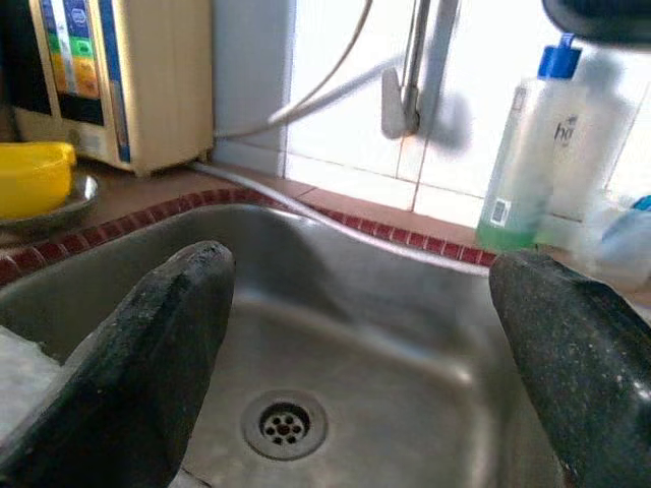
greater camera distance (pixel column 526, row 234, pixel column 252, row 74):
pixel column 252, row 74
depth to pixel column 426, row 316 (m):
0.450
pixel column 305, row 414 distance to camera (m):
0.427
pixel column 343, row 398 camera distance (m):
0.442
